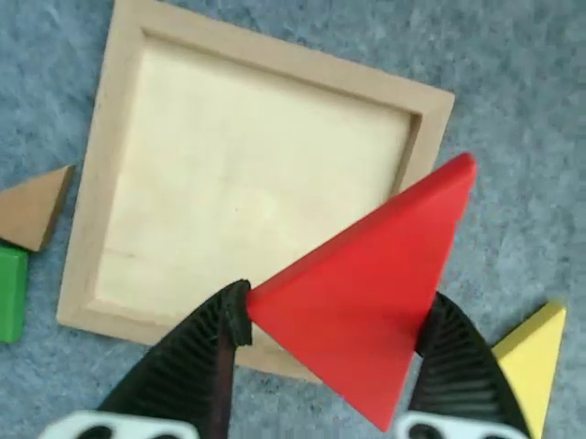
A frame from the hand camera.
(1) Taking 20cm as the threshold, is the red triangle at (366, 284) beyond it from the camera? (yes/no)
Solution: no
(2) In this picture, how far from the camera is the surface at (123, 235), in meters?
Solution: 0.154m
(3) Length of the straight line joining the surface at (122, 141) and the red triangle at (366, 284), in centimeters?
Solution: 10.0cm
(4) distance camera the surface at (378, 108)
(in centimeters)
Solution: 15.0cm
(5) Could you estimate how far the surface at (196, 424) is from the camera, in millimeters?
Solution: 76mm
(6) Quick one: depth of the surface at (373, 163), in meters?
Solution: 0.155m
